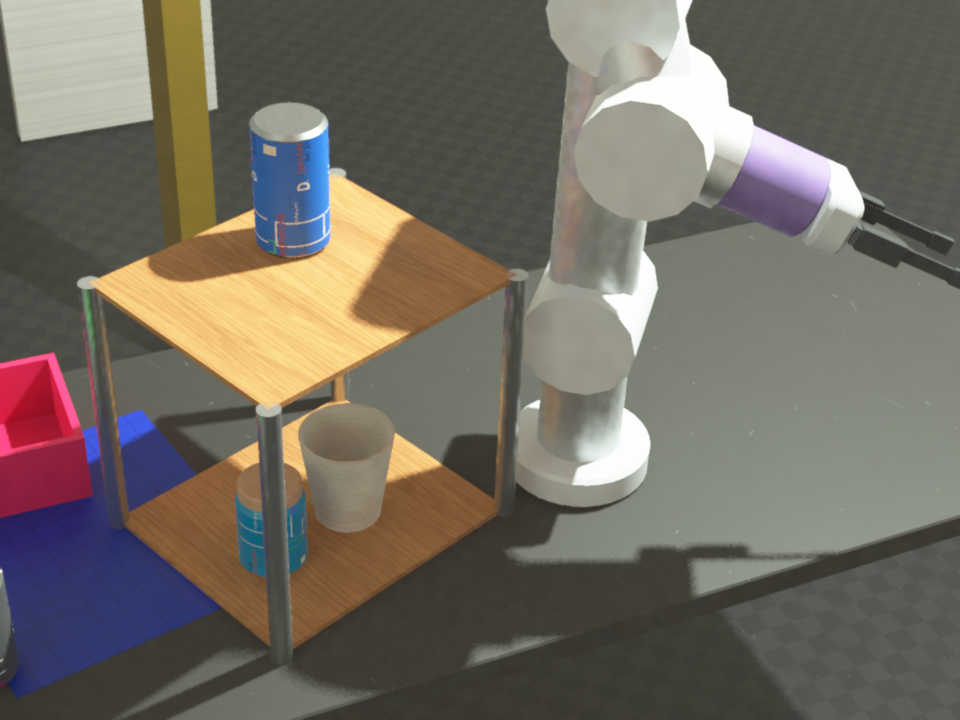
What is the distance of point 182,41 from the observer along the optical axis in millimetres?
2696

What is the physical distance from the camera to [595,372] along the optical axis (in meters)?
1.506

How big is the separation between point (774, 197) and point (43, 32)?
267.6cm

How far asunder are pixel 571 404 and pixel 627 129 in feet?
1.141

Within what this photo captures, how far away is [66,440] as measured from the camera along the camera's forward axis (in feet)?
5.045

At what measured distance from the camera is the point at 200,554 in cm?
151.5

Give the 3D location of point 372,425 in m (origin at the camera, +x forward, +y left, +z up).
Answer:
(1.551, 0.102, -0.062)

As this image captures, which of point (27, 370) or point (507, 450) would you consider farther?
point (27, 370)

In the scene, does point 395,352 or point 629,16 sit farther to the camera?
point 395,352

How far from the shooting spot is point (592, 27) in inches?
51.66

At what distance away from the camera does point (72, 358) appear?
3.115m

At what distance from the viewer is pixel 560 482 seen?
157.6 centimetres

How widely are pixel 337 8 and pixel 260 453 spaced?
10.892ft

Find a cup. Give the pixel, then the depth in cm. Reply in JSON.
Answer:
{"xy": [351, 483], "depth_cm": 149.8}

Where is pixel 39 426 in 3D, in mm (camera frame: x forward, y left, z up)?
(1662, 446, -67)

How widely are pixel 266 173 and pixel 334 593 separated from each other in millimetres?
383

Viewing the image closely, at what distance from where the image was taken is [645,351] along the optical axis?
1.809 metres
